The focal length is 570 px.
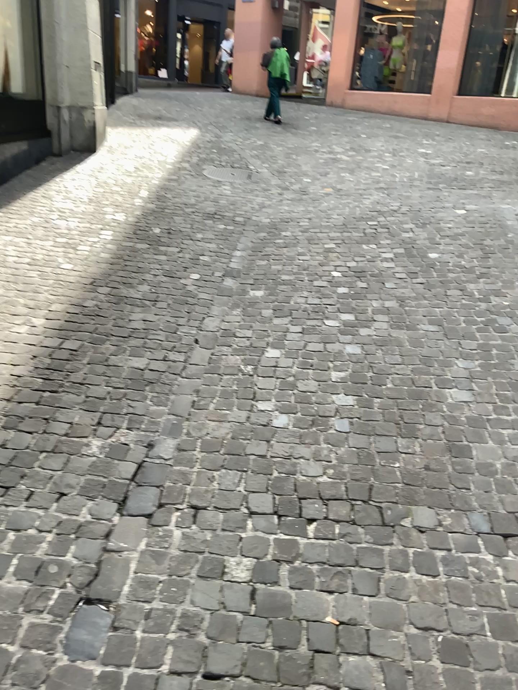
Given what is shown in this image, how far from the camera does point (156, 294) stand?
381 centimetres

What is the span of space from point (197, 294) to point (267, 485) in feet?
6.24

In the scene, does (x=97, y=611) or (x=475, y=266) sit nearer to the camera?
(x=97, y=611)

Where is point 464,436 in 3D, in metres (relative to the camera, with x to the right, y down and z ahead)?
(0.89, 0.43, 2.48)

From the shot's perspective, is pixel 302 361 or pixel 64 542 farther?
pixel 302 361

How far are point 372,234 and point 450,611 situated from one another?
3.71 m

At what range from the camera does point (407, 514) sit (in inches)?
81.9

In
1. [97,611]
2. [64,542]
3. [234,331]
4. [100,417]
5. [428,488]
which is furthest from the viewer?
[234,331]

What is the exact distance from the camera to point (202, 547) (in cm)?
193

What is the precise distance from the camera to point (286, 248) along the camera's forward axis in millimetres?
4699

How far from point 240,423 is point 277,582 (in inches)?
34.4

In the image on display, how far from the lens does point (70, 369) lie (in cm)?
290

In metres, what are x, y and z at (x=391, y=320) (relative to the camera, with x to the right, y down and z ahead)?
(0.81, -0.10, 3.51)

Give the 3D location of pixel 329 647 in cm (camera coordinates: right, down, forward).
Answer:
(20, 87, 161)

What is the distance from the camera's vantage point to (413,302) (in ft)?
12.3

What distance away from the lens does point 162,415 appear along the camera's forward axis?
2.61 meters

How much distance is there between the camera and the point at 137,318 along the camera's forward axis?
3.48 m

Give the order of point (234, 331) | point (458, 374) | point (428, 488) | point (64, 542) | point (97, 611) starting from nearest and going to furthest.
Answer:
point (97, 611) < point (64, 542) < point (428, 488) < point (458, 374) < point (234, 331)

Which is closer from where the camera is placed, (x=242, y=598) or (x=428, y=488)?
(x=242, y=598)

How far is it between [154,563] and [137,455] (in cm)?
57

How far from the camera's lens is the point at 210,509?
2.09 meters

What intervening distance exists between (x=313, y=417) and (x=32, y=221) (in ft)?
11.3

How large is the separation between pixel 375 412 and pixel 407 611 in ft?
3.47
